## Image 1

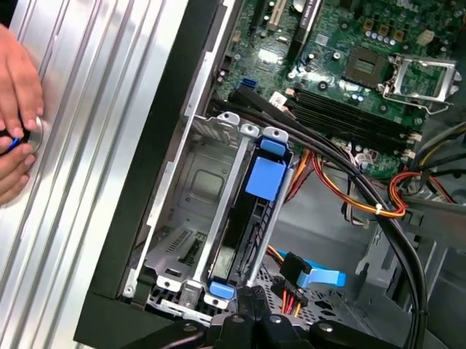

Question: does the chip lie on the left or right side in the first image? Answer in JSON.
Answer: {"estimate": "right"}

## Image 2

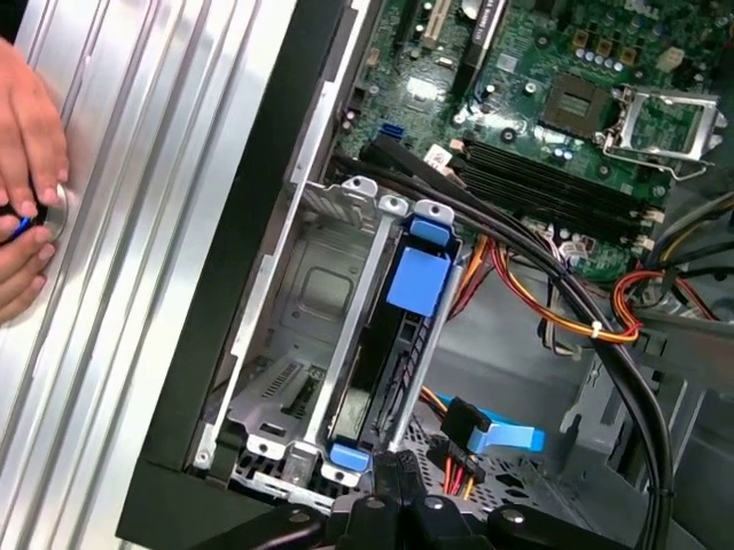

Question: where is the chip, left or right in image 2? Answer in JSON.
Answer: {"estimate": "right"}

